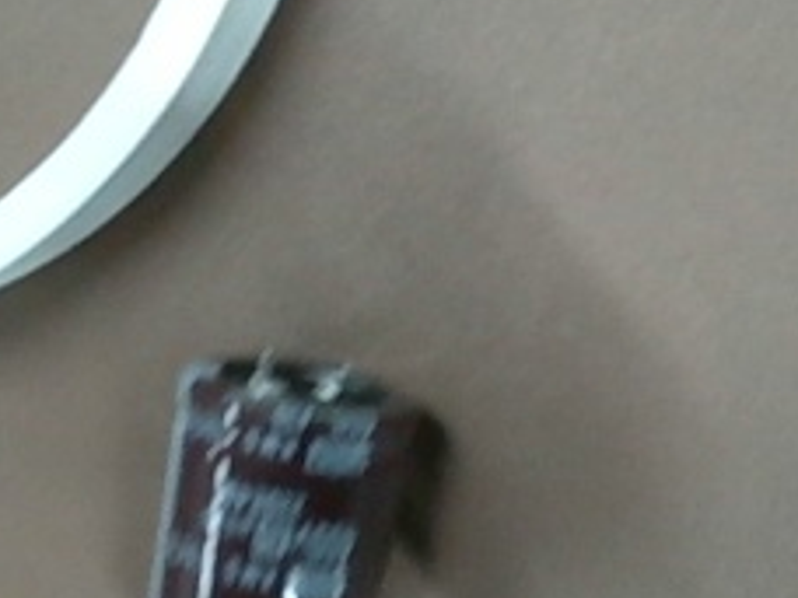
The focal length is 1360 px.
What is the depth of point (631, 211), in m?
0.174
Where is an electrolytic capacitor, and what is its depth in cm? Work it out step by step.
Pixel: (292, 456)
Opposite edges: (159, 548), (381, 579)
Size in pixels = sqrt((381 - 159)^2 + (579 - 548)^2) = 224 px
True size ≈ 2.8 cm
Distance = focal length * true size / size in pixels = 1360 * 2.8 / 224 = 17.0 cm
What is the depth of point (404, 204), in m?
0.180
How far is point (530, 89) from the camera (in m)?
0.174
